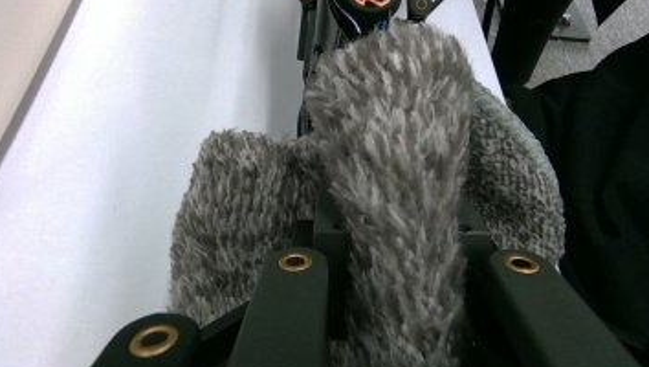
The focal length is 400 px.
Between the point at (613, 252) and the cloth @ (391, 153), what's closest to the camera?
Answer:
That would be the cloth @ (391, 153).
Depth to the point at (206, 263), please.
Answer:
The camera is 125 mm from the point at (206, 263).
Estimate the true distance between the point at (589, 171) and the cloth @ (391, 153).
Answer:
Around 284 mm, point to point.
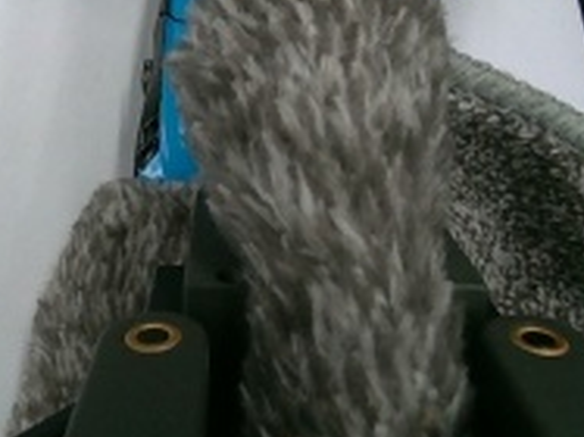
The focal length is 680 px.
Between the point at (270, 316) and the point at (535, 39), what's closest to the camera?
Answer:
That would be the point at (270, 316).
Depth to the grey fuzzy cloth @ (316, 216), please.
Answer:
The camera is 76 mm from the grey fuzzy cloth @ (316, 216).
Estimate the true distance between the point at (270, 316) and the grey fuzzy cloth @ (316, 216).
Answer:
Around 12 mm, point to point.
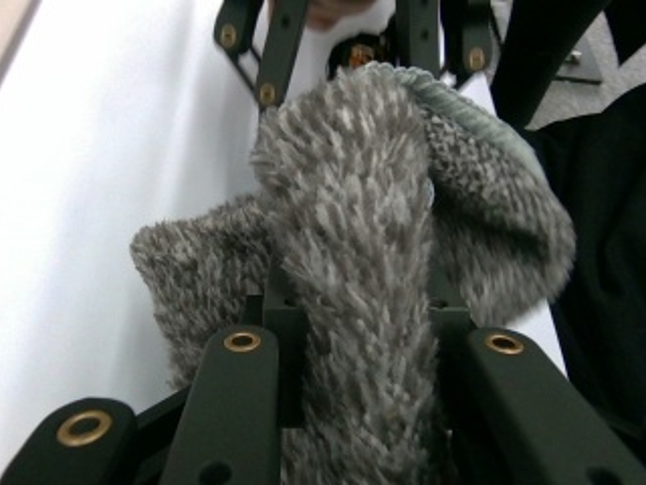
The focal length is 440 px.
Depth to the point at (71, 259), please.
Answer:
The camera is 186 mm from the point at (71, 259).
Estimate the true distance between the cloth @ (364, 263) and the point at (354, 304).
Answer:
Around 7 mm, point to point.
